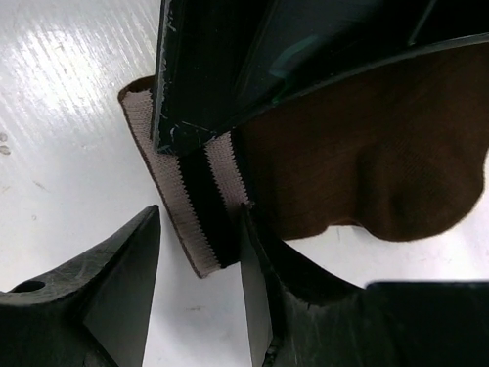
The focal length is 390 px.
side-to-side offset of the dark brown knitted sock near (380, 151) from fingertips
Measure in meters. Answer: Right 0.073 m
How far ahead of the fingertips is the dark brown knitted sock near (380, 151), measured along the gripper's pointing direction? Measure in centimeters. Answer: 2.3 cm
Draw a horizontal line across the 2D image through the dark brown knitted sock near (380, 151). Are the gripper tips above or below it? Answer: Below
